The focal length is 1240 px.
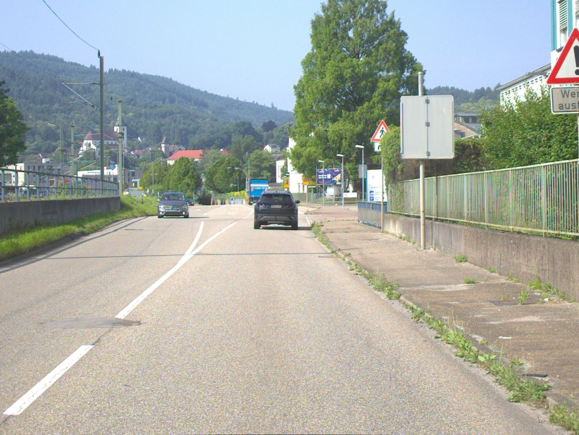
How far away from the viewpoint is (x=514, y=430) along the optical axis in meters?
8.28

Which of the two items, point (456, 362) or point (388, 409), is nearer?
point (388, 409)

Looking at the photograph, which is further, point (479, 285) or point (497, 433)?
point (479, 285)

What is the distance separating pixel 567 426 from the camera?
8.27m

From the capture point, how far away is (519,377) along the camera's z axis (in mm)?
9936

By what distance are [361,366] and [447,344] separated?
2059 mm

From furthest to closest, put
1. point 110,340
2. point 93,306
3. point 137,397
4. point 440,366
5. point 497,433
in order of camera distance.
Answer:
point 93,306 > point 110,340 > point 440,366 > point 137,397 > point 497,433

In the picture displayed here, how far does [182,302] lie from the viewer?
17.7 metres

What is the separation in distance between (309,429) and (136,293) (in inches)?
438

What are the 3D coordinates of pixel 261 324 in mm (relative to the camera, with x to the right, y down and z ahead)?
(-341, 1273, 14933)

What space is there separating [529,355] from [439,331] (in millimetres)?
2735

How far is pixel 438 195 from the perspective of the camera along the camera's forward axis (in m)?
32.3

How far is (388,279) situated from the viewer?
21.3m

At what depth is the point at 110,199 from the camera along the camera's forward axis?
6512 cm

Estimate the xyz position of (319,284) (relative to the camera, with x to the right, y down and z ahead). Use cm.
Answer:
(52, 115, 2150)

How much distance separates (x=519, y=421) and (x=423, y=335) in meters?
5.15

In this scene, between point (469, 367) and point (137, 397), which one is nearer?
point (137, 397)

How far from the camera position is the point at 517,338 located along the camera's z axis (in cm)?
1292

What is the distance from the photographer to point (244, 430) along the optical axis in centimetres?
818

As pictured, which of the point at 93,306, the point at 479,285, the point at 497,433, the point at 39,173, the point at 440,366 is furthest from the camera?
the point at 39,173

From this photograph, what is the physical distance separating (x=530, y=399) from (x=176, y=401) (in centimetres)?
264

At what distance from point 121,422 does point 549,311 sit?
8353 millimetres

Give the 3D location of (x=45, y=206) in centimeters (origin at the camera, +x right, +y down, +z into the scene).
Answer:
(-816, -36, 4141)
